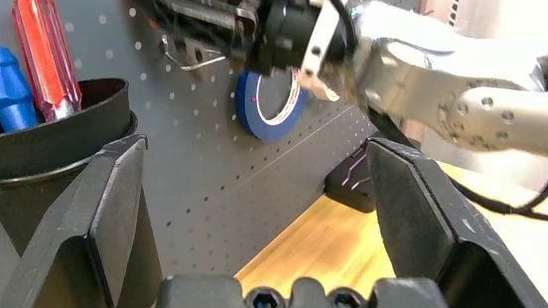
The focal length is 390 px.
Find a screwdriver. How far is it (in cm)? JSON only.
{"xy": [35, 13], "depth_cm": 20.6}
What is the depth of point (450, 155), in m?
1.001
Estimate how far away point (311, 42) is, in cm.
23.8
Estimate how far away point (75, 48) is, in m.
0.256
